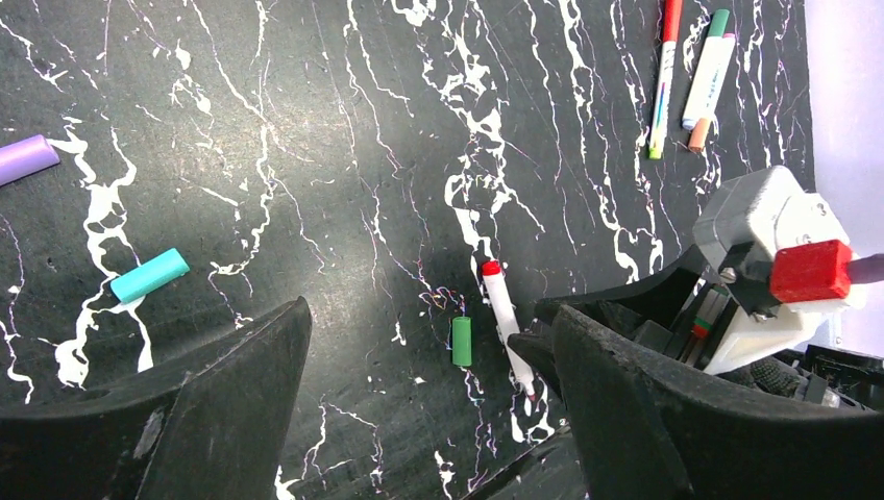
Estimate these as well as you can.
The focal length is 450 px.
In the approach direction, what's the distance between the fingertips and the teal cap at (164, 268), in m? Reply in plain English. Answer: The forward offset of the teal cap at (164, 268) from the gripper's fingertips along the gripper's axis is 0.043 m.
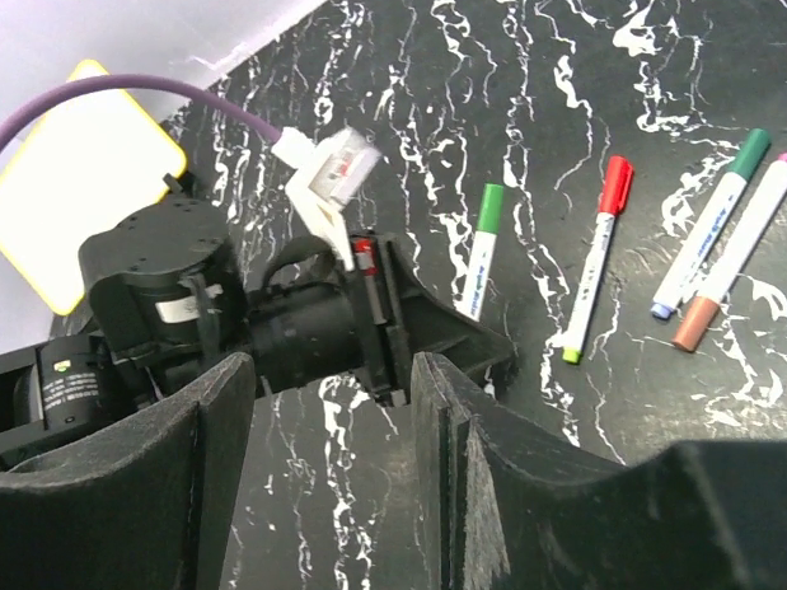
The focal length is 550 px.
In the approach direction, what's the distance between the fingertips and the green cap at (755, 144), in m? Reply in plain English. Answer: The forward offset of the green cap at (755, 144) from the gripper's fingertips along the gripper's axis is 0.186 m.
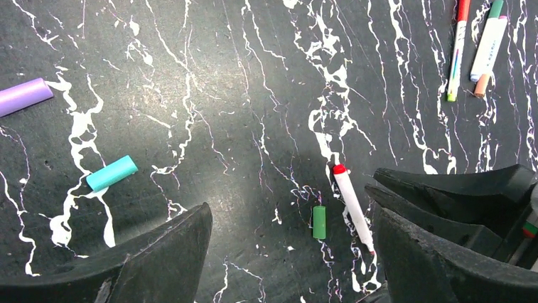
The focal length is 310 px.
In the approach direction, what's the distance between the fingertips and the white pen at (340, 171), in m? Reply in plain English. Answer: The forward offset of the white pen at (340, 171) from the gripper's fingertips along the gripper's axis is 0.114 m.
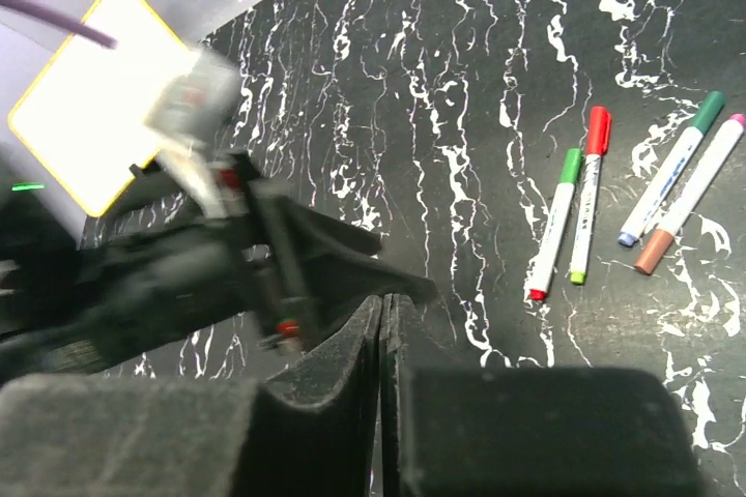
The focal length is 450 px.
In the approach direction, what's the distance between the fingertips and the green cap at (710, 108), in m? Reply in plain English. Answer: The forward offset of the green cap at (710, 108) from the gripper's fingertips along the gripper's axis is 0.189 m.
